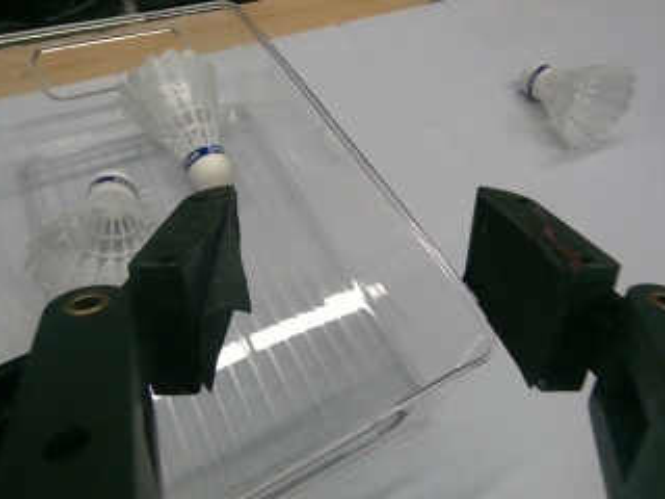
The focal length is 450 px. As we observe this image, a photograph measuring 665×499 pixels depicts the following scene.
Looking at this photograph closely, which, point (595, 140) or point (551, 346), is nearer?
point (551, 346)

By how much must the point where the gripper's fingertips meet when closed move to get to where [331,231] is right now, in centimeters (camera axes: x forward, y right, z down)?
(16.7, -0.5, -0.6)

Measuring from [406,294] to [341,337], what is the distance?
0.152ft

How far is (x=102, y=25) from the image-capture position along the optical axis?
0.817 ft

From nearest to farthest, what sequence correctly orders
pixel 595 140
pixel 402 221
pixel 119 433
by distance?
pixel 119 433 → pixel 402 221 → pixel 595 140

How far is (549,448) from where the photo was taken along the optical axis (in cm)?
21.3

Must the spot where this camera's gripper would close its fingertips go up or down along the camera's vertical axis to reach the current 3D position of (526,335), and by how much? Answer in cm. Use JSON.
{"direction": "down", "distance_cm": 2.2}

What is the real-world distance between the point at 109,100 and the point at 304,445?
0.907ft

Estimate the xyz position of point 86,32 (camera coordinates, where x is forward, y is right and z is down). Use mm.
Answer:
(247, -136, -120)

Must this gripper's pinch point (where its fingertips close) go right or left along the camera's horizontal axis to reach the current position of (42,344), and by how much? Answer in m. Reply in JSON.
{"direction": "left", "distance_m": 0.047}

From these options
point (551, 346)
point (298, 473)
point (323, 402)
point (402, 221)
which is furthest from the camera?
point (323, 402)

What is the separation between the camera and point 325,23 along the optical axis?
0.42 metres

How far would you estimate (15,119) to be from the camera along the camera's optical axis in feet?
1.01

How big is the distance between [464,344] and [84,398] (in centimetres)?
21.2

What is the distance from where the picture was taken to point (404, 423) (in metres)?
0.21

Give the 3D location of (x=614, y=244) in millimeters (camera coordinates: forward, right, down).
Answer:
(290, 183, -3)

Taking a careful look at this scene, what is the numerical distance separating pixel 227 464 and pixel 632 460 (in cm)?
17.1

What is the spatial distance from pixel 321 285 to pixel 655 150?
294mm

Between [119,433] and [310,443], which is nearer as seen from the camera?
[119,433]

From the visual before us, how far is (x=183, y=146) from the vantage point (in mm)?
263

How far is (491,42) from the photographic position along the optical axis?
1.382ft

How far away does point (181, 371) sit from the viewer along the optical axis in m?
0.08

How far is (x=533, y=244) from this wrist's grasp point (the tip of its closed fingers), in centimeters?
4.0

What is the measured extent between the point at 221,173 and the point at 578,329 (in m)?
0.22

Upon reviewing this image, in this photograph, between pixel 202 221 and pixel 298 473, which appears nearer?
pixel 202 221

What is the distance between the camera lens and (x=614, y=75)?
0.32m

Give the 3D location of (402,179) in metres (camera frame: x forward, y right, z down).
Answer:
(0.307, 0.047, -0.047)
